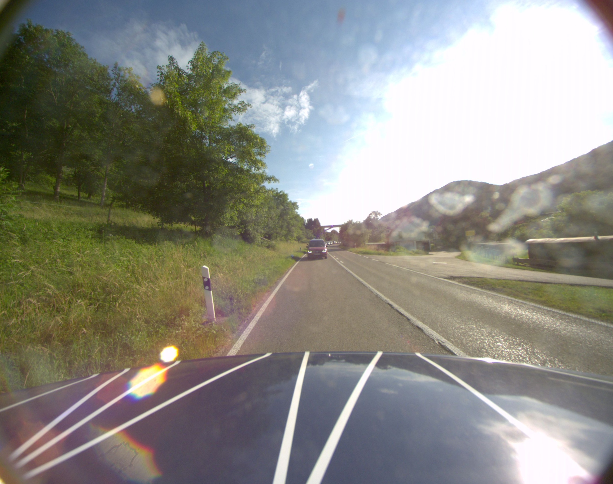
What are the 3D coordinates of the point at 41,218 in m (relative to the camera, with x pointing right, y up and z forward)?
(-10.05, 0.96, 8.13)

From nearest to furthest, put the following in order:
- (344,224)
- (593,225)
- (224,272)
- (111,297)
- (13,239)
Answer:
1. (111,297)
2. (13,239)
3. (224,272)
4. (593,225)
5. (344,224)

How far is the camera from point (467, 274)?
9764mm

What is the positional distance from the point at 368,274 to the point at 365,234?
2932 cm

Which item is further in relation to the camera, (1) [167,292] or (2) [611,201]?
(2) [611,201]

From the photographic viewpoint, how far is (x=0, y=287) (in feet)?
12.6

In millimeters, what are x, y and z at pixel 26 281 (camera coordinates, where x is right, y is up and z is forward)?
(-5743, -749, 4395)

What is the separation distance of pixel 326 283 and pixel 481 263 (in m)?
13.5

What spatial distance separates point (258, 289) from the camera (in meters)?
7.54

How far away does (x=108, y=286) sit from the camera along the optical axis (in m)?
4.89

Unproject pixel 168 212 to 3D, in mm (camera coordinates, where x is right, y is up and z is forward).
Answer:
(-7972, 1820, 12282)

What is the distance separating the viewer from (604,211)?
2664 centimetres

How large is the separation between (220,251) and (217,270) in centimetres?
412

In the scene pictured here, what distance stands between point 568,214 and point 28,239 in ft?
159

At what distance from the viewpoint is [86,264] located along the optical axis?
215 inches

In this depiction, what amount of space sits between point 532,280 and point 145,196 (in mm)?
19230

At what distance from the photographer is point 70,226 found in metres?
7.49

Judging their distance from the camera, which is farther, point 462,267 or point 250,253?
point 250,253

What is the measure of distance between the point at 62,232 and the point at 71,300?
14.7 ft

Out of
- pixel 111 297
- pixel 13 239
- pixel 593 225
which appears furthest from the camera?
pixel 593 225

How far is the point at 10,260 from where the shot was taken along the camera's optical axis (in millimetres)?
4104

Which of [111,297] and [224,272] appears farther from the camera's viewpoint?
[224,272]

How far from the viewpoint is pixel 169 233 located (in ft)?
43.3
